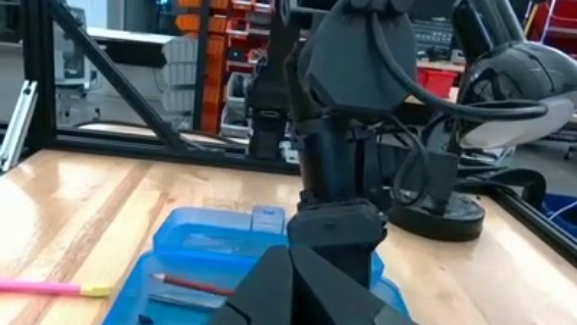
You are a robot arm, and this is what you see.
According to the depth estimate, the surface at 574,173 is 370 cm from the camera.
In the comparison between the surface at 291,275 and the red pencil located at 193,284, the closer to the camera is the surface at 291,275.
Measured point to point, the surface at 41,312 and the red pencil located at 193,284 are 12 cm apart.
